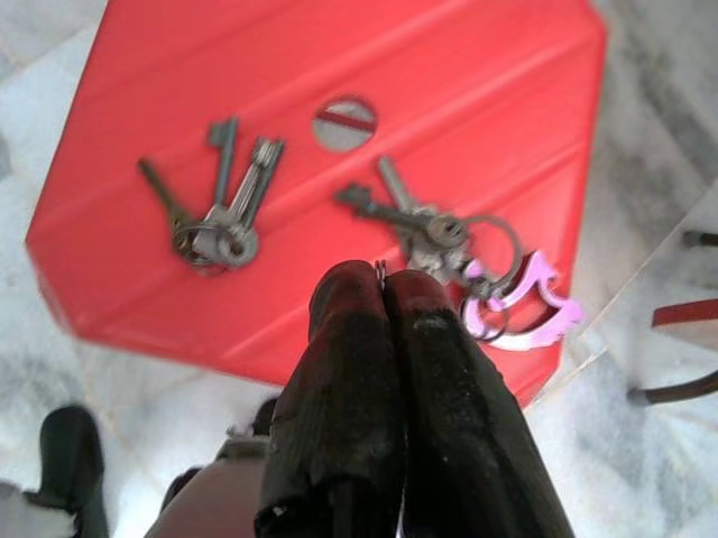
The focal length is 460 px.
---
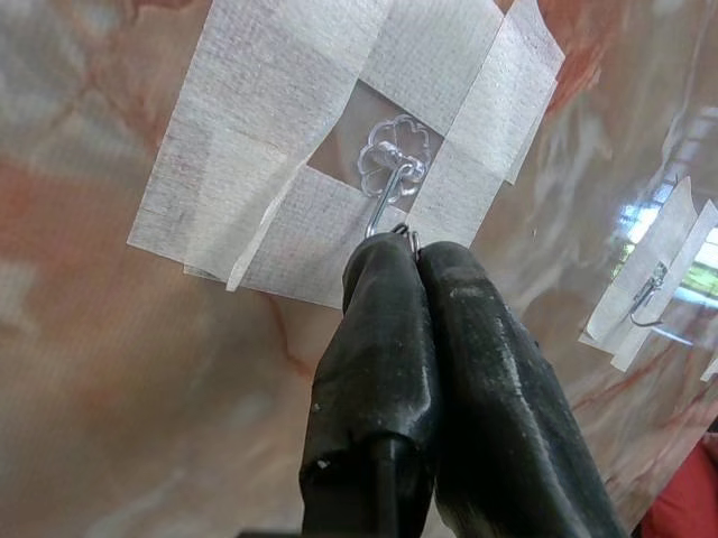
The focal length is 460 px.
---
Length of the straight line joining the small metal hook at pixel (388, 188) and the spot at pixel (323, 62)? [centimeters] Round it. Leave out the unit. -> 4
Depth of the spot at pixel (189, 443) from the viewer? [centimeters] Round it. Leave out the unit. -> 13
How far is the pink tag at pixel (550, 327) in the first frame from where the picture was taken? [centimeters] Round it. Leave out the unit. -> 21
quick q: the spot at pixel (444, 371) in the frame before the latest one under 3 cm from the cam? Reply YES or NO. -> NO.
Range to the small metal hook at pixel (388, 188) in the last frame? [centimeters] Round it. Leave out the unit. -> 12
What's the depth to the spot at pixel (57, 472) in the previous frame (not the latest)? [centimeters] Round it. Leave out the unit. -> 55
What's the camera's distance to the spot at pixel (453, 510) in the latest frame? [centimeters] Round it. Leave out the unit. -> 6
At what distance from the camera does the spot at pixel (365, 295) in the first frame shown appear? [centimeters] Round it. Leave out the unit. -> 7
